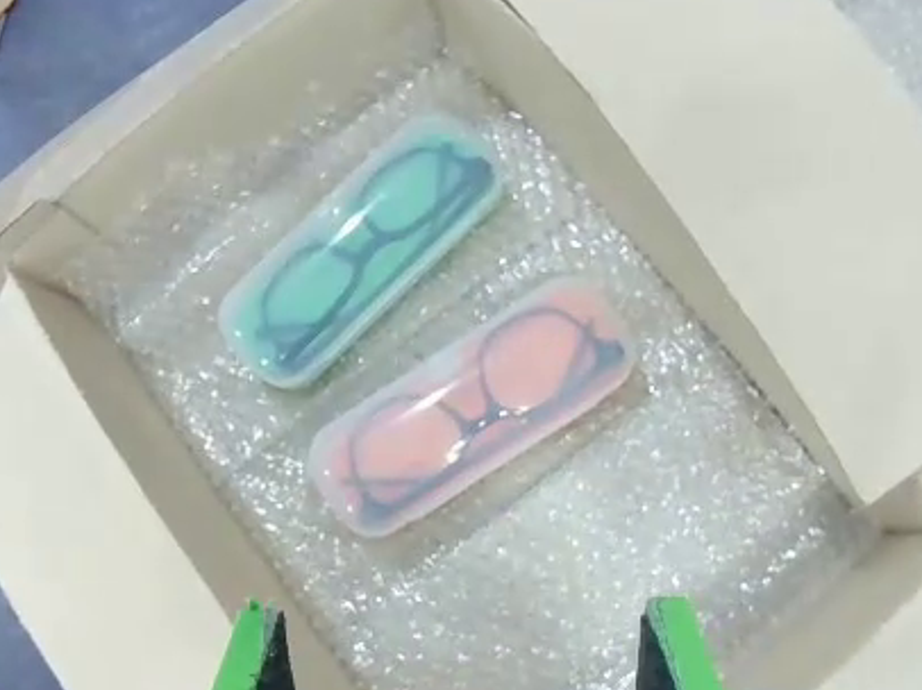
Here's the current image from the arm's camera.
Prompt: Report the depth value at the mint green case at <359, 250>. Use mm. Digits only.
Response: 430

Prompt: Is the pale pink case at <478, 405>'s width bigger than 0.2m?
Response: No.

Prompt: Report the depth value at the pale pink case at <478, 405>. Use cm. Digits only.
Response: 41.3

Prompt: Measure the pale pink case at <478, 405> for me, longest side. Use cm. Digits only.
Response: 17.6

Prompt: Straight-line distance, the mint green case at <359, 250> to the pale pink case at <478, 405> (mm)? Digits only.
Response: 104

